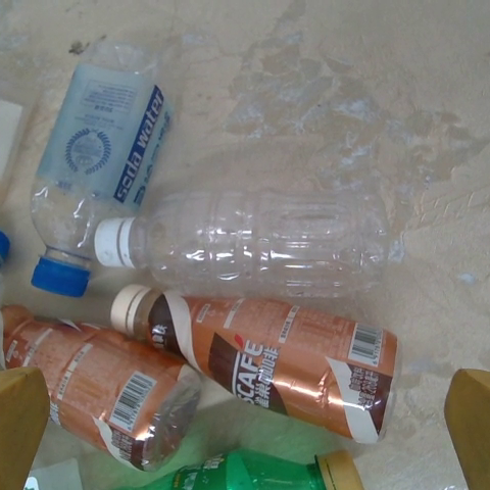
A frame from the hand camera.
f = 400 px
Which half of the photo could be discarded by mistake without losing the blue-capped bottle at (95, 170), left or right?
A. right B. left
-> A.
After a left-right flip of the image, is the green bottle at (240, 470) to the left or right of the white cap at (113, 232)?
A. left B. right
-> A.
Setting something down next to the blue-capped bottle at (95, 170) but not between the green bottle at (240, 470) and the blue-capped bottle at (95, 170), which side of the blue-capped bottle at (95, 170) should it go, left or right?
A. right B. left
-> B.
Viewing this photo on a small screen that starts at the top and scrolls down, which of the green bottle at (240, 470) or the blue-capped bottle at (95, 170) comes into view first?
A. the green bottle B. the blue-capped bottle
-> B.
